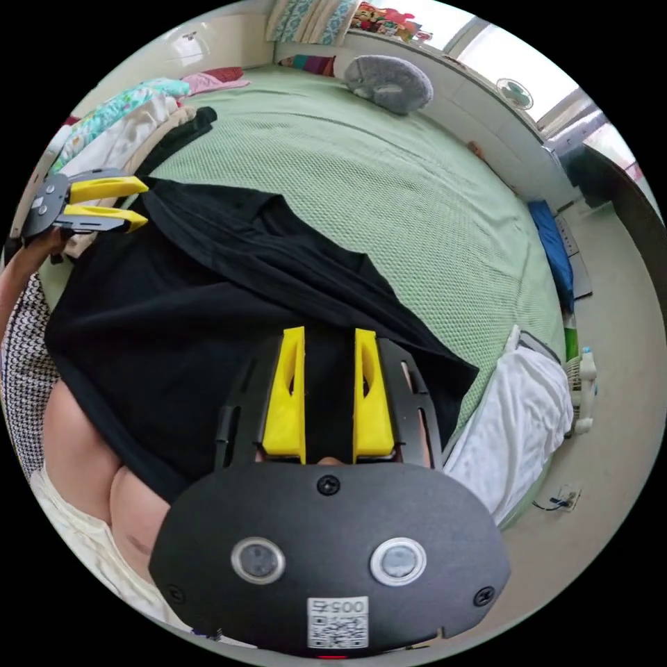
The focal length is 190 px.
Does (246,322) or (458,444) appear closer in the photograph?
(246,322)

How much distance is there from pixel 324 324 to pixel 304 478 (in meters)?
0.14

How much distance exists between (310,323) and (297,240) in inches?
3.63

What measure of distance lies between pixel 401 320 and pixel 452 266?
14.7 cm

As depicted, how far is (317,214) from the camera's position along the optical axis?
0.21 metres

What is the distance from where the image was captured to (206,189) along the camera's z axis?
0.18 m

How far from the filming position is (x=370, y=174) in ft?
0.84

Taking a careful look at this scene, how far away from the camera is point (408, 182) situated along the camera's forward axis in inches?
10.88

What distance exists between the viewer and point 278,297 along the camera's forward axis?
0.563 ft

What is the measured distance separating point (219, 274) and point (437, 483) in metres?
0.22

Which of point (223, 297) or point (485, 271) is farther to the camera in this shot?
point (485, 271)

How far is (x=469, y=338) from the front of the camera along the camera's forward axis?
22.8cm

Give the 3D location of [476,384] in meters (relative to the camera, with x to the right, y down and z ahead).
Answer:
(0.192, 0.066, 0.219)

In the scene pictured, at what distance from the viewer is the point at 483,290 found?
25.8cm

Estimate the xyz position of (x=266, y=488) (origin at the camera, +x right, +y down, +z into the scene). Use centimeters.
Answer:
(-2.0, 4.4, 4.3)

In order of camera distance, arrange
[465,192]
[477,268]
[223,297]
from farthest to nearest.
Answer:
[465,192], [477,268], [223,297]

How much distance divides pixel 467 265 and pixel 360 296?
218mm

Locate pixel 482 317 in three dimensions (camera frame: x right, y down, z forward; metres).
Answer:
(0.221, -0.027, 0.242)

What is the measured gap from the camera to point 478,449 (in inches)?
6.94

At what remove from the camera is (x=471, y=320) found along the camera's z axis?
23.4 cm

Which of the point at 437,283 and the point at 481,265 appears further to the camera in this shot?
the point at 481,265

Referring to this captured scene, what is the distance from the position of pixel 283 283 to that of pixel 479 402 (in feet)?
0.95

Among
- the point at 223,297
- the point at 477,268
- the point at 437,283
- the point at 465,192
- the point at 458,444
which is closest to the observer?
the point at 223,297
